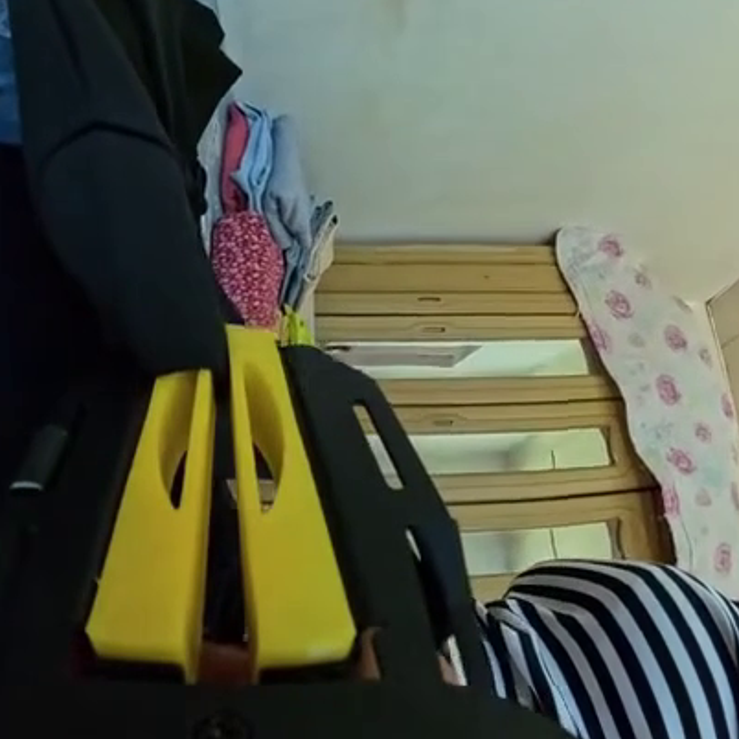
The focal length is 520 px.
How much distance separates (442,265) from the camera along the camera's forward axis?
2367mm

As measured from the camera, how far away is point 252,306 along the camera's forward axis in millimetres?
1122

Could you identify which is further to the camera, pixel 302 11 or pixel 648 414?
pixel 648 414

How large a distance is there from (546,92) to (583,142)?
13.07 inches

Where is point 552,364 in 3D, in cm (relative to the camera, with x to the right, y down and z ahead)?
(84.1, -1.7, 233.8)

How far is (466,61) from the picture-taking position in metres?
1.51

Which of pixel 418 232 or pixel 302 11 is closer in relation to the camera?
pixel 302 11

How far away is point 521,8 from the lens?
1331 mm

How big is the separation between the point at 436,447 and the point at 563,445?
1.903ft

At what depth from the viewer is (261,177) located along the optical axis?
1304 millimetres

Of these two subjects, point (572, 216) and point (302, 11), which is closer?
point (302, 11)

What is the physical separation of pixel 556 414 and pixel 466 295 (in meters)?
0.65

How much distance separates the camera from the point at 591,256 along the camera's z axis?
2.44m

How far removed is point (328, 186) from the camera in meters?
2.03

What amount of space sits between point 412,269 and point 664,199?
1283 mm

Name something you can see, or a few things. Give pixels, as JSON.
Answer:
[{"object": "black jacket", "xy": [105, 57]}]

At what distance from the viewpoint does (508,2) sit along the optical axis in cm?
131.2

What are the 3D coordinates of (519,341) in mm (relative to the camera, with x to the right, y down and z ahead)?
(665, -120, 2275)
